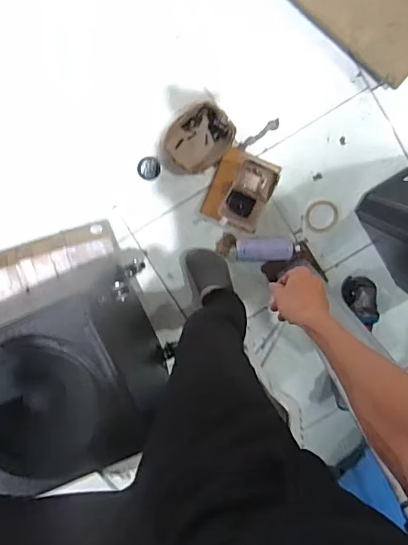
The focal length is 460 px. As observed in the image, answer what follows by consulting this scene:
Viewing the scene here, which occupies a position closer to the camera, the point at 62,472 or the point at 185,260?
the point at 62,472

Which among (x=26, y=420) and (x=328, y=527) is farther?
(x=26, y=420)

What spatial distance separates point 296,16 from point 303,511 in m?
1.082

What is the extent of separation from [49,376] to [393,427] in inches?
29.20

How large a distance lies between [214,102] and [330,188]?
40.9 cm

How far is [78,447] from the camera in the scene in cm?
100.2

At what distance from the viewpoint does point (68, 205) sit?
1308 mm

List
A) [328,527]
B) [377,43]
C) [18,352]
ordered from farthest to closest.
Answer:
[377,43] > [18,352] > [328,527]

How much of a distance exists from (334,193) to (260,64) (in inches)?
16.49

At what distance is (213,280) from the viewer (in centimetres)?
132.3

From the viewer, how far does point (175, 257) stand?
1333 mm

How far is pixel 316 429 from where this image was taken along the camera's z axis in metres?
1.365

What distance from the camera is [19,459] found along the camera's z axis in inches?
40.00

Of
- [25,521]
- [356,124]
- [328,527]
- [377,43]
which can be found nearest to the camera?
[328,527]

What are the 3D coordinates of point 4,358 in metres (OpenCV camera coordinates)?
(-0.394, 0.159, 0.959)

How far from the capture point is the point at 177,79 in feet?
3.839

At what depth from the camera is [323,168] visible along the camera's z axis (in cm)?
125.6

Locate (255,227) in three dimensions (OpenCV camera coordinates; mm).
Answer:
(147, -135, 1282)

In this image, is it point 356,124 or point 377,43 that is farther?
point 356,124

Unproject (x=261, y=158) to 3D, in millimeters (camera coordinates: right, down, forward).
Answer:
(162, -326, 1242)

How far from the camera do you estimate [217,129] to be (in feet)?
4.031

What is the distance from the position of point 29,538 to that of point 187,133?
0.940 meters

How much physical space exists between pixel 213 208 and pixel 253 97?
1.070ft
